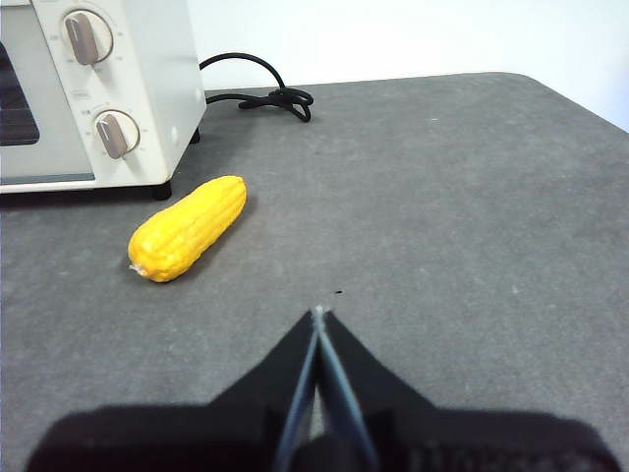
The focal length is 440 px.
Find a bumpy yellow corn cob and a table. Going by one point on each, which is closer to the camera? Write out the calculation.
Bumpy yellow corn cob: pixel (188, 226), depth ≈ 32.8 cm
Table: pixel (472, 197), depth ≈ 41.7 cm
Depths: 32.8 < 41.7
Closer to the camera: bumpy yellow corn cob
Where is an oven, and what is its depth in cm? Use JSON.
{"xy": [99, 88], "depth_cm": 35.0}
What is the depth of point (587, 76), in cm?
77.2
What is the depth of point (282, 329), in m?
0.287
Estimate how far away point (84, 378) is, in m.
0.261
